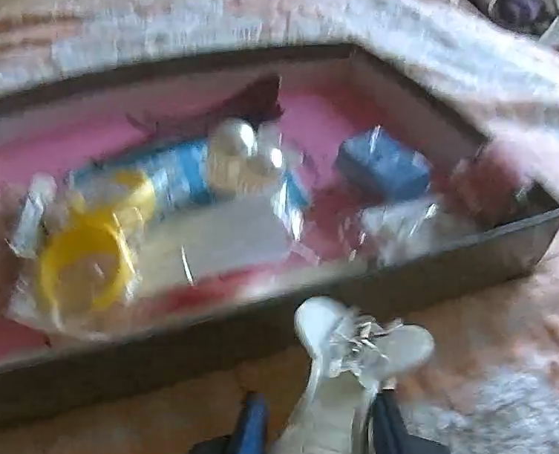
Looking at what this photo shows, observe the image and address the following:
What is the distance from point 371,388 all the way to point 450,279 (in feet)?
0.275

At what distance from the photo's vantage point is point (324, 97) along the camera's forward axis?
0.328m

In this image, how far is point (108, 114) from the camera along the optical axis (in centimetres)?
29.7

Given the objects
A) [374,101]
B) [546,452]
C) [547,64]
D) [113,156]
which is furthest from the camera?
[547,64]

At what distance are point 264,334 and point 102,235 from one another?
68 millimetres

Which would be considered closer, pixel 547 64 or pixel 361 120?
pixel 361 120

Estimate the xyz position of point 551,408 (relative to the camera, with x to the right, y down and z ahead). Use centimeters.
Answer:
(11.5, 7.4, 15.8)

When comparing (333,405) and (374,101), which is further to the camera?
(374,101)

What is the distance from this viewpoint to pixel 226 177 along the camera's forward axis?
0.214 metres

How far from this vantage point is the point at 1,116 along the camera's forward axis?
0.891 ft

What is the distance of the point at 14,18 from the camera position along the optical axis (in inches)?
19.53

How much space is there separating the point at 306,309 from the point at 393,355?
0.028 meters

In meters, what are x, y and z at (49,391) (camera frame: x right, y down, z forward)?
(-0.077, 0.050, 0.129)

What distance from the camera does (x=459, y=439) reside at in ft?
0.493

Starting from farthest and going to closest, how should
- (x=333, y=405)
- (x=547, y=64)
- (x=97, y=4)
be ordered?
(x=97, y=4) > (x=547, y=64) > (x=333, y=405)

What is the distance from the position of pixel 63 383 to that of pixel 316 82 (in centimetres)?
28.5

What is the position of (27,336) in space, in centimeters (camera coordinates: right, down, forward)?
(-10.3, 4.0, 16.1)

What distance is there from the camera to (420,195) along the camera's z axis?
220 mm

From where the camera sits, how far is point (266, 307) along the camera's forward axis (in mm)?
140

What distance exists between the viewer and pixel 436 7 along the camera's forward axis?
61.2 centimetres

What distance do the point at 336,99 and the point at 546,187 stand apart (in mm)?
172

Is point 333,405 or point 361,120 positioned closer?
point 333,405

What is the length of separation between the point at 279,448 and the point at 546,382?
13.1 cm
